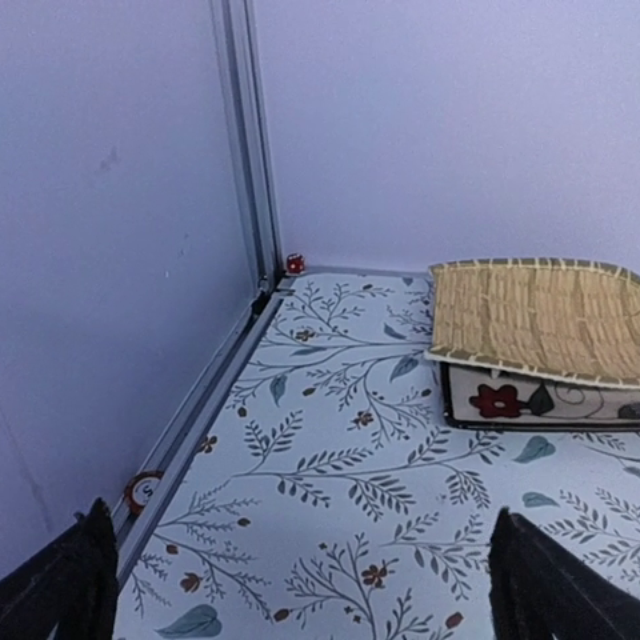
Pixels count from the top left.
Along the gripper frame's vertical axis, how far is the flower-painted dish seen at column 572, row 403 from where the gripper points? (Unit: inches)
Down by 3.2in
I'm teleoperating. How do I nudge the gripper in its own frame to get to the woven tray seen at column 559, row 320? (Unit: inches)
Right by 8.3in, down by 2.4in and forward by 9.4in
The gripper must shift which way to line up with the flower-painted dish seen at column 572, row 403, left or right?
Right
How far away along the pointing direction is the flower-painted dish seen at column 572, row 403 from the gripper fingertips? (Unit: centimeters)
15.4cm
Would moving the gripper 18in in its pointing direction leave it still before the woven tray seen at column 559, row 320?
No
